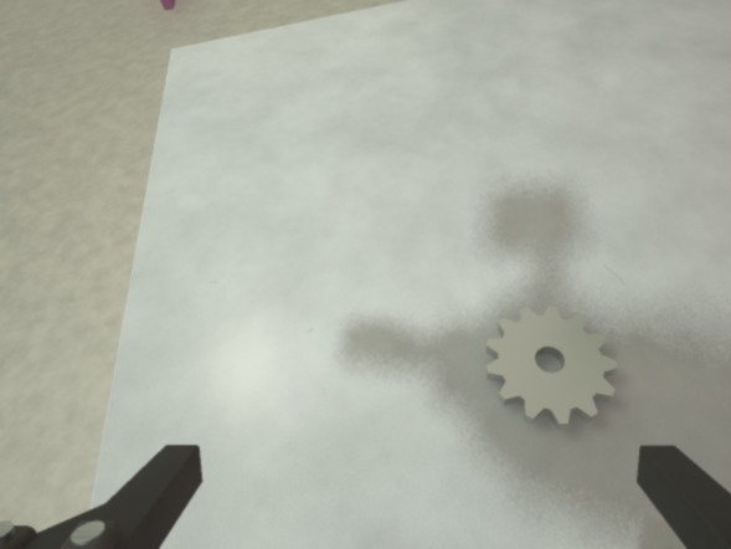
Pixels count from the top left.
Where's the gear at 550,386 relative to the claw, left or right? Right.
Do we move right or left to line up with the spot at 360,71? Left.
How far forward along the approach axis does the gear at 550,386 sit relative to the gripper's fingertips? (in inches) About 4.3 inches.
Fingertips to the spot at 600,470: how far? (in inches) About 5.3 inches.
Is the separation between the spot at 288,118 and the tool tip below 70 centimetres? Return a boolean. True
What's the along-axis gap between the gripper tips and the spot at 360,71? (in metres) About 0.350 metres.
